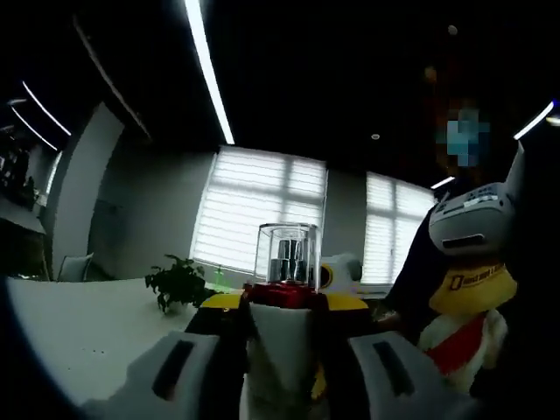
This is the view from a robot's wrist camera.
Input: Please tell me the depth of the spot at (303, 207) as seen from the camera. Tell me briefly.
Output: About 2.66 metres from the camera.
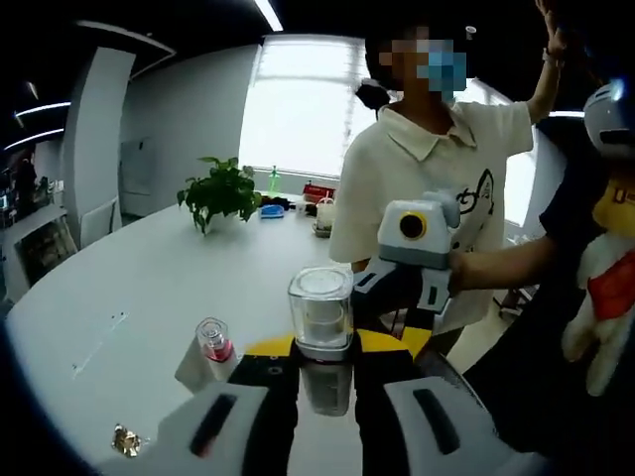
Input: Please tell me the depth of the potted plant at (220, 190) as seen from the camera. Tell me briefly.
Output: About 0.77 metres from the camera.
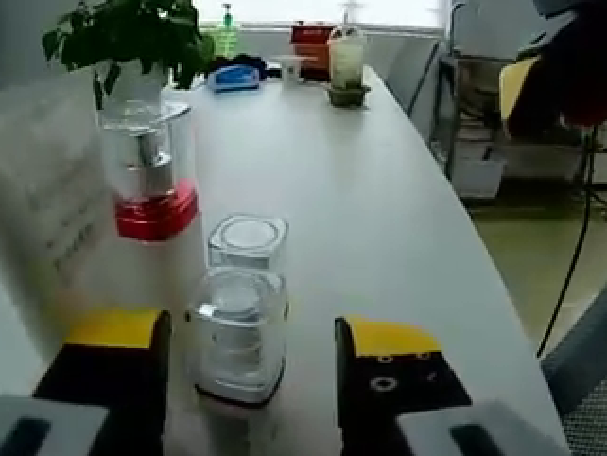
Input: Please tell me the depth of the spot at (534, 311) as seen from the camera. Tell me briefly.
Output: About 1.44 metres from the camera.
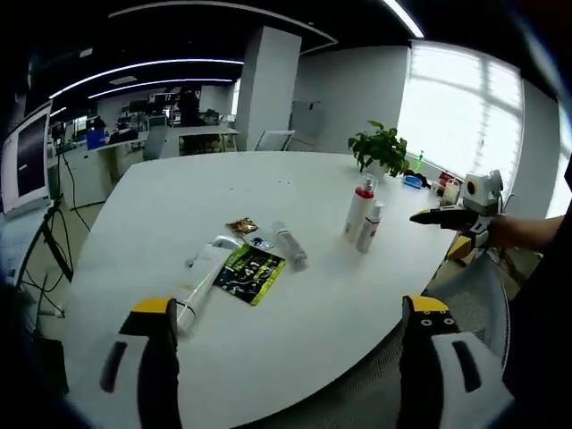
Input: Please tell me the depth of the smaller tube at (290, 244) as seen from the camera. Tell me briefly.
Output: About 0.37 metres from the camera.
